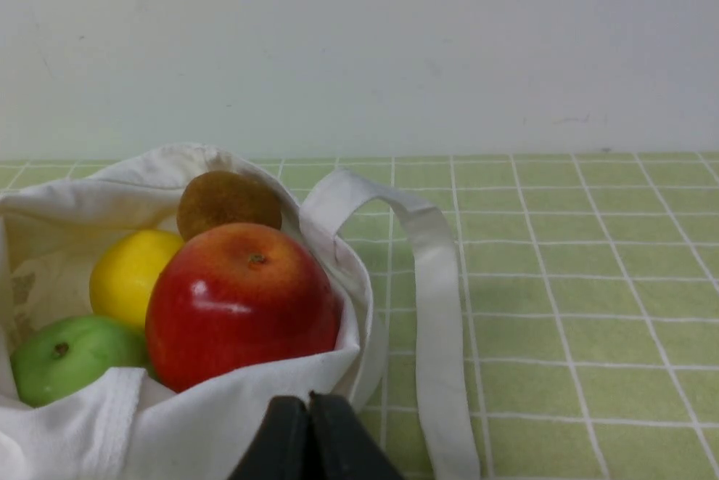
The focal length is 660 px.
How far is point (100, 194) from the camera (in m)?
0.329
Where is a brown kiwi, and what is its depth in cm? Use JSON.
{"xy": [228, 201], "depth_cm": 30.4}
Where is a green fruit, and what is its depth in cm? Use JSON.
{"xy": [70, 356], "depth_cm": 26.9}
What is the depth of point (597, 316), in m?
0.379
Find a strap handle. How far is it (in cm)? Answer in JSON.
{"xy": [436, 320], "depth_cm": 35.7}
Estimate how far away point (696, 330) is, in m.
0.363
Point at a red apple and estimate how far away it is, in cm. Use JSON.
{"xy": [241, 302], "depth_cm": 23.9}
